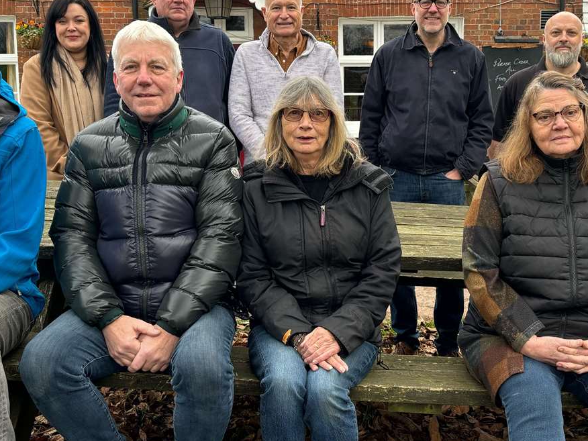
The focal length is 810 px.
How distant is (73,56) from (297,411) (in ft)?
8.55

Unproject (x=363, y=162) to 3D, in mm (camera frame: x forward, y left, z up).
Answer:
(3163, -274, 229)

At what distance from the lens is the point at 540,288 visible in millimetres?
2915

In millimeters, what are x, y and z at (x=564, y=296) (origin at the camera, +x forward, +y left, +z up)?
(2896, -988, -277)

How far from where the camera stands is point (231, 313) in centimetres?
319

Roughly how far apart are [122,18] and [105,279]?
9.76 m

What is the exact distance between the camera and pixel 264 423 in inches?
114

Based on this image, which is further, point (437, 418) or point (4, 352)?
point (437, 418)

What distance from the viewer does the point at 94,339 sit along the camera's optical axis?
3.01 m

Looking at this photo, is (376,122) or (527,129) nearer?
(527,129)

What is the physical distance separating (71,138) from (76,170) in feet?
4.77

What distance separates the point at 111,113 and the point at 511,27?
30.5 feet

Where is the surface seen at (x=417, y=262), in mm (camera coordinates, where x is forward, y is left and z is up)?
(3402, -523, -177)

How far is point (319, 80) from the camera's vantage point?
309cm

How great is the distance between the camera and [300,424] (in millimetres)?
2863

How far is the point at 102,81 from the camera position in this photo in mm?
4575

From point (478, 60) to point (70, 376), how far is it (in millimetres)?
3076

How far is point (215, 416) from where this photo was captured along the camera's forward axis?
2866 mm

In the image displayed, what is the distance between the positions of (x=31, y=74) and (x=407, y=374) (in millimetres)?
2704

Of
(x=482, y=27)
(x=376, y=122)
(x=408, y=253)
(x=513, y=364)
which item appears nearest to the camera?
(x=513, y=364)

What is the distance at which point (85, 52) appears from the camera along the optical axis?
14.9 ft

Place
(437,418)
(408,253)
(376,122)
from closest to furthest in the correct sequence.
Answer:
(408,253)
(437,418)
(376,122)
